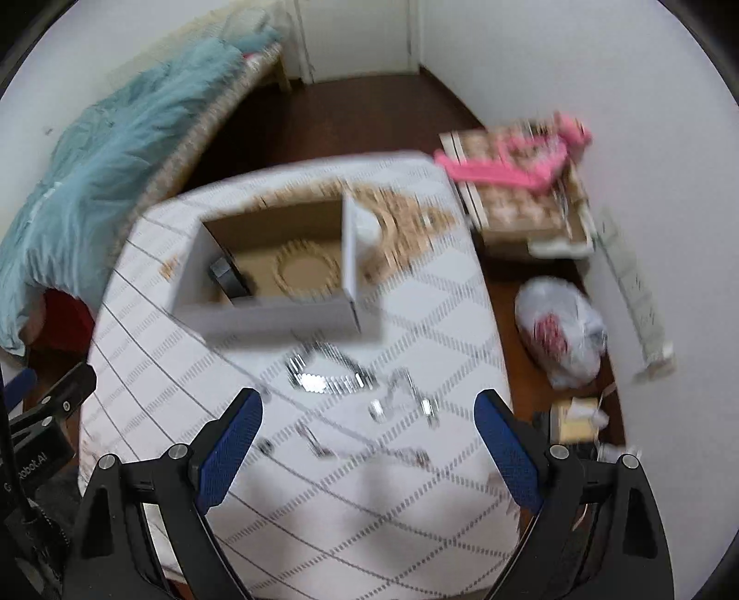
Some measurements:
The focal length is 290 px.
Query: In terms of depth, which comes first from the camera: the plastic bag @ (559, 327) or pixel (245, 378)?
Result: pixel (245, 378)
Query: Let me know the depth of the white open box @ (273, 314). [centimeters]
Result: 23
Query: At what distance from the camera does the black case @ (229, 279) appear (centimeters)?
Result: 26
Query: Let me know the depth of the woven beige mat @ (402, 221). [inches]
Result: 13
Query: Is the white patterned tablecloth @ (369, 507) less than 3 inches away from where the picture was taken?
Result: nope
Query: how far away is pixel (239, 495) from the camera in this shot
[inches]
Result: 8
